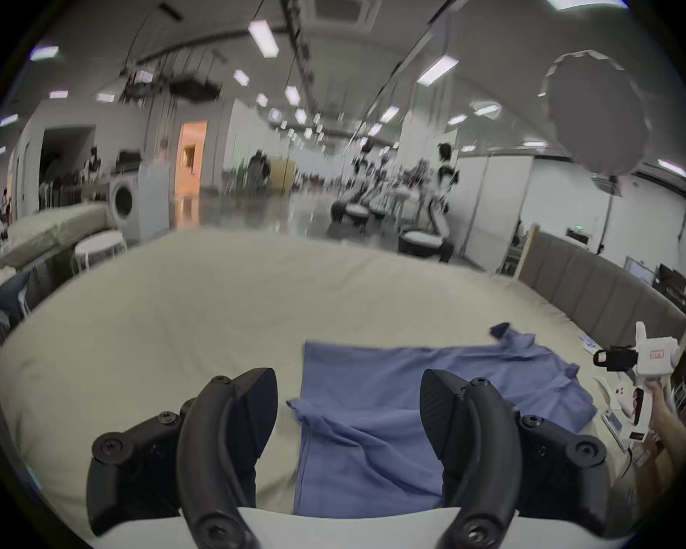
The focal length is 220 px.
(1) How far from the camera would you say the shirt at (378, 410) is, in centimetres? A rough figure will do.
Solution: 25 centimetres.
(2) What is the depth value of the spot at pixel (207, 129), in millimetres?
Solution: 4972 millimetres.
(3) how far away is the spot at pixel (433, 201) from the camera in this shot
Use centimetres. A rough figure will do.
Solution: 245 centimetres.
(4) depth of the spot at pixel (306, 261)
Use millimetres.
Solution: 718 millimetres.
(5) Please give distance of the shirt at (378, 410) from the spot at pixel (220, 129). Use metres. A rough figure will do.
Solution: 7.82 metres.
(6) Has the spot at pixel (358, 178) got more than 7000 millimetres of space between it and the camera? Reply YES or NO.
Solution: NO.
